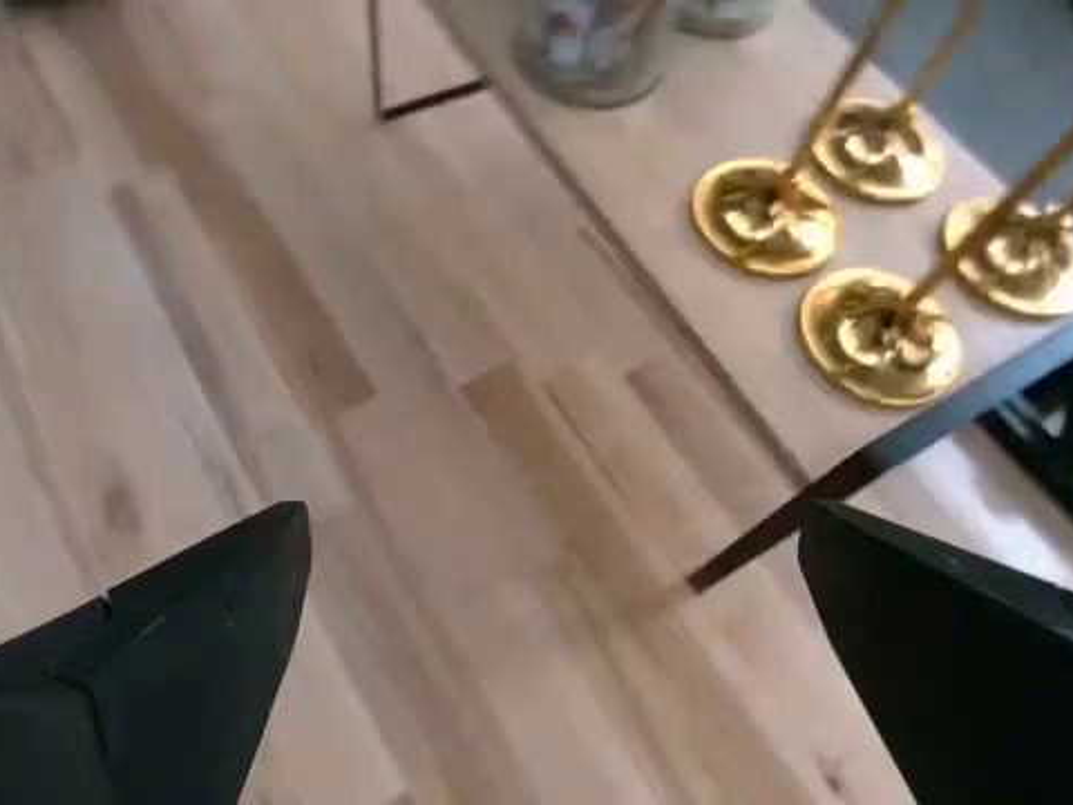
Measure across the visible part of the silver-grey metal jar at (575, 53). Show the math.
Physical span ~ 7.4 cm
Edge pixels: (515, 53), (665, 53)
Span in the image = 665 - 515 = 150 px
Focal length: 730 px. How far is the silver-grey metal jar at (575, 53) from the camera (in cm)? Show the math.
Distance = focal length * physical span / span in the image = 730 * 7.4 / 150 = 36.0 cm
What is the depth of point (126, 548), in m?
0.387
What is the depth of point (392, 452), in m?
0.426
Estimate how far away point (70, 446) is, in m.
0.411
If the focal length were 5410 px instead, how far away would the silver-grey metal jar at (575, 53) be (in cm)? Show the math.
Distance = focal length * physical span / span in the image = 5410 * 7.4 / 150 = 266.9 cm
